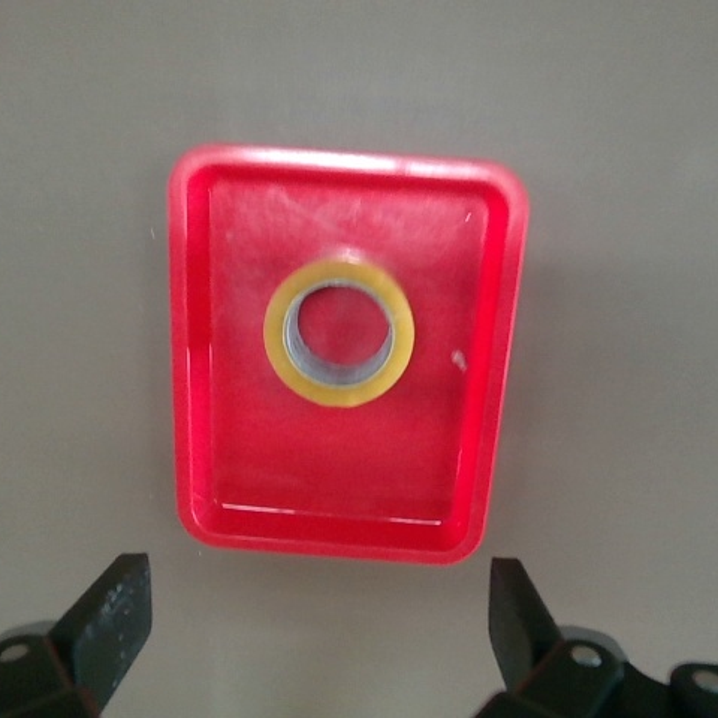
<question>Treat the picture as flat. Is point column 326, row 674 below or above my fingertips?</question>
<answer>Point column 326, row 674 appears below the fingertips in the picture.</answer>
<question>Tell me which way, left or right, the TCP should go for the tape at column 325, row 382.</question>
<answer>Pretty sure it's left.</answer>
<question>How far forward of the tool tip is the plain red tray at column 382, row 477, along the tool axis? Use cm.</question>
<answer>Approx. 34.3 cm.</answer>
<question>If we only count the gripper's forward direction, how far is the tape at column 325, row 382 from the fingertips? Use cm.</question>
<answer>Roughly 29.7 cm.</answer>
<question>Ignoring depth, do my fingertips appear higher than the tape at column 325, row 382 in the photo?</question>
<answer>No.</answer>
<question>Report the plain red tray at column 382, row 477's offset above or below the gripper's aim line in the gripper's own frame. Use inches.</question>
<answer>Move the gripper 3.3 in down.</answer>
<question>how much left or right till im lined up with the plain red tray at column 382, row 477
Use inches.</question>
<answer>That's 1.2 in right.</answer>
